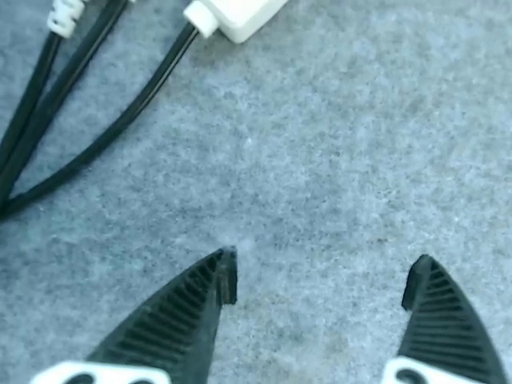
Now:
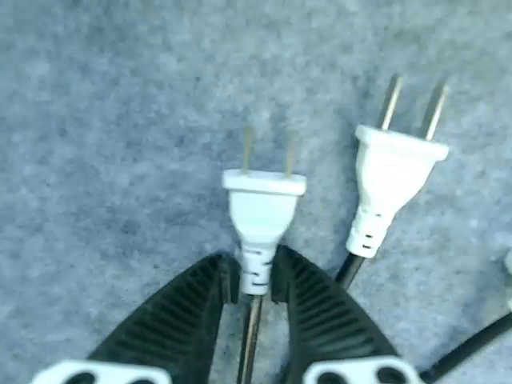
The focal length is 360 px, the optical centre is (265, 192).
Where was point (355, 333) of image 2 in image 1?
on the gripper
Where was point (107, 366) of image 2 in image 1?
on the gripper
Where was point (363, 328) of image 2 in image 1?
on the gripper
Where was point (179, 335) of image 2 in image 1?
on the gripper
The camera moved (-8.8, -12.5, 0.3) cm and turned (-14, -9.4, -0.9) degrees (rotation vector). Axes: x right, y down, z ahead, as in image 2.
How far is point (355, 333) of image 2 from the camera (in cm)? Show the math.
In image 1: it moves with the camera, so can't triangulate
Estimated depth ≈ 8.8 cm
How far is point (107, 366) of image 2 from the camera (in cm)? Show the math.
In image 1: it moves with the camera, so can't triangulate
Estimated depth ≈ 7.7 cm
